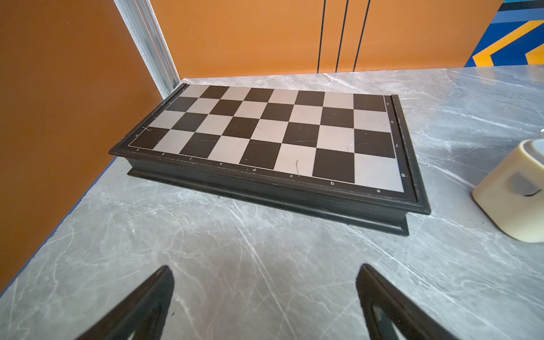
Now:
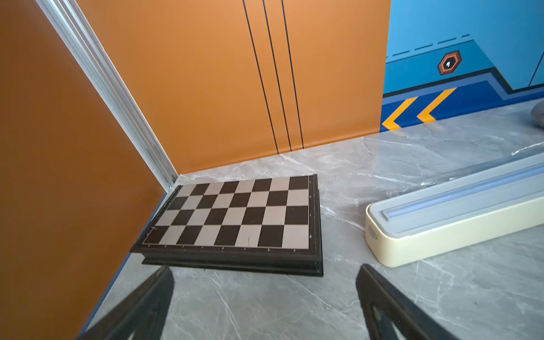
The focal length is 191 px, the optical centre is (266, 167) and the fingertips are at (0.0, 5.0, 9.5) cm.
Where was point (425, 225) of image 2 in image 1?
out of view
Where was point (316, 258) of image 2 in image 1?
[418, 208]
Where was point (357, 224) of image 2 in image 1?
[454, 174]
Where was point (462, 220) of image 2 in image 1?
out of view
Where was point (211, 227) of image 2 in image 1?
[233, 139]
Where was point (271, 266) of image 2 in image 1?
[324, 208]
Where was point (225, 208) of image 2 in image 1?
[255, 119]
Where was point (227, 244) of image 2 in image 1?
[261, 165]
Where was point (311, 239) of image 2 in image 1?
[406, 179]
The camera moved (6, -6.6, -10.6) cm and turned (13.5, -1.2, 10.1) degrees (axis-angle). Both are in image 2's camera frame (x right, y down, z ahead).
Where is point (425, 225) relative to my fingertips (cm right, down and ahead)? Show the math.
In image 1: out of view, so can't triangulate
Estimated depth ≈ 20.9 cm
Right of the camera ≈ 17.5 cm
Down from the camera ≈ 6.0 cm
From the fingertips = (right, down, depth) − fingertips = (17.5, 6.0, 20.9) − (0.0, 5.0, 9.5) = (17.5, 1.0, 11.4) cm
If I closed now, would that point be between the fingertips? no
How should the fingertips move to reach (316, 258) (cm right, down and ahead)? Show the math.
In image 1: (418, 208)
Lens distortion: small
Without the rotation = (418, 208) rotated by (-13.5, 1.2, -10.1) degrees = (444, 228)
Shift in x = 444 − 316 = 128 px
Pixels from centre = 444 − 266 = 178 px
Depth = (focal length × move right − pixels from centre × move ahead) / shift = (191 × 6 − 178 × (-10.6)) / 128 = (1146 − (-1886.8)) / 128 = 3032.8 / 128 = 23.7 cm
Right of the camera ≈ 6.2 cm
Down from the camera ≈ 10.7 cm
From the fingertips = (right, down, depth) − fingertips = (6.2, 10.7, 23.7) − (0.0, 5.0, 9.5) = (6.2, 5.7, 14.2) cm
If I closed now, would that point be between the fingertips? no
